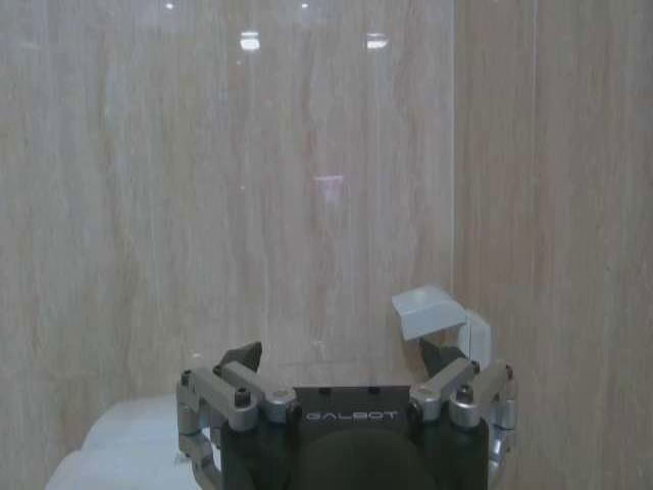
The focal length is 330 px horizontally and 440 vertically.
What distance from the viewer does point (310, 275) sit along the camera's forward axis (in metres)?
0.683

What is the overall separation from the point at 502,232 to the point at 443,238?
178mm

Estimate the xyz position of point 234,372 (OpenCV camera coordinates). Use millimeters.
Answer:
(-43, 43, 154)

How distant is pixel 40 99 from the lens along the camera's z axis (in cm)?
63.0

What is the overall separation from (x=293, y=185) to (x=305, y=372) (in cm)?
29.1

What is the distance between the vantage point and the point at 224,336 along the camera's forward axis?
682 mm

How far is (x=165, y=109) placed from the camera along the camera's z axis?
0.641 meters

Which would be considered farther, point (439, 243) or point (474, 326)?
point (439, 243)

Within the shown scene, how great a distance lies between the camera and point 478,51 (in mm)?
567

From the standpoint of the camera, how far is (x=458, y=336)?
57.0cm

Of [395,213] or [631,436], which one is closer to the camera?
[631,436]

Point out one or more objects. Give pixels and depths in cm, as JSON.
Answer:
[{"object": "wall box", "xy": [429, 311], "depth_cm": 56.2}]

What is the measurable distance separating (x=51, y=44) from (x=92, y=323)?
40.1cm

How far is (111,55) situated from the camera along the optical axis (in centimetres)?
62.7

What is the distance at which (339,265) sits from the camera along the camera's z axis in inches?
26.97

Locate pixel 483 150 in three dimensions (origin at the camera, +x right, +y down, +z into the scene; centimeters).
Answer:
(26.2, -12.4, 56.1)

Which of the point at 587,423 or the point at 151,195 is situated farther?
the point at 151,195

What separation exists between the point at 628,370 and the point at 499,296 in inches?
8.45
